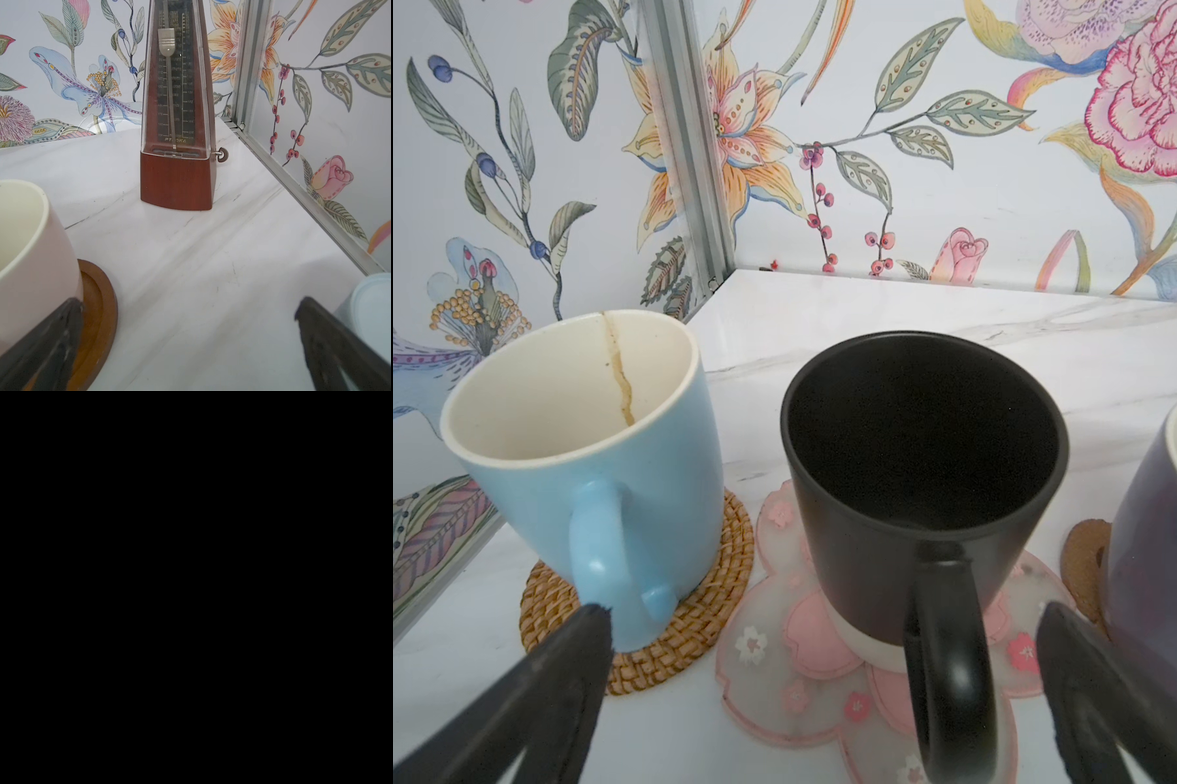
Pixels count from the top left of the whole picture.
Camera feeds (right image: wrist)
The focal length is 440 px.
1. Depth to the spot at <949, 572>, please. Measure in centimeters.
Its depth is about 10.6 cm.
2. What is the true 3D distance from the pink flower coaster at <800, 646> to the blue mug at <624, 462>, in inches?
About 4.3 in apart.
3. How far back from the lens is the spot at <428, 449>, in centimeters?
It's 28.8 cm away.
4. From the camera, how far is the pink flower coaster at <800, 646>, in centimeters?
18.8 cm, roughly.
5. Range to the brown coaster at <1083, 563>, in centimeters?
Looks like 19.5 cm.
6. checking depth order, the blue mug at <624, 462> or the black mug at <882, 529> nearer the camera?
The black mug sits closer.
